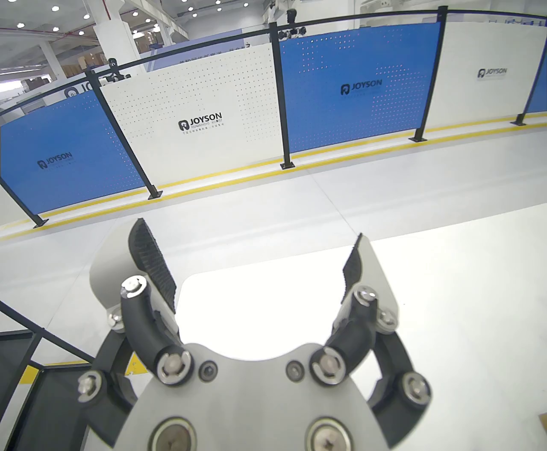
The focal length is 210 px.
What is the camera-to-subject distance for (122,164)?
1960 mm

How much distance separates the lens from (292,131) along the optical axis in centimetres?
196.3

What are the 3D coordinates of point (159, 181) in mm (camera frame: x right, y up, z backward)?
(-1049, 491, -2143)

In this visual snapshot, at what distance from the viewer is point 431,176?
62.99 inches

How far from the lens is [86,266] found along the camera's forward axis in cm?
153.8

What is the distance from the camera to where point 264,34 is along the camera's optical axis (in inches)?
58.86

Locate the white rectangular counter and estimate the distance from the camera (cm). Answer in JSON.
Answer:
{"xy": [448, 298], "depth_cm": 34.0}

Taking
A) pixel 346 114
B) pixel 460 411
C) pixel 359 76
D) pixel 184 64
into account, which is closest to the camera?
pixel 460 411

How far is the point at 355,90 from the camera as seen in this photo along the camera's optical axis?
1789 millimetres

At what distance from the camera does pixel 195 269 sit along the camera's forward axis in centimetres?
136.1

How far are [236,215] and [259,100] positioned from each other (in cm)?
104.0

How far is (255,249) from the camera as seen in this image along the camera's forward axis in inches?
54.67

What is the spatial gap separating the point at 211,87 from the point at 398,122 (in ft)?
6.108

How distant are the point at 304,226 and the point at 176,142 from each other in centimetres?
142.9

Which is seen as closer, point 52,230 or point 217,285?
point 217,285

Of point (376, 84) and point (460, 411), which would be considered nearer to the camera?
point (460, 411)

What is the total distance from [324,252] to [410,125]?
7.917 feet

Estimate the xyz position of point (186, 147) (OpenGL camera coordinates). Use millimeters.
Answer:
(-690, 778, -1946)
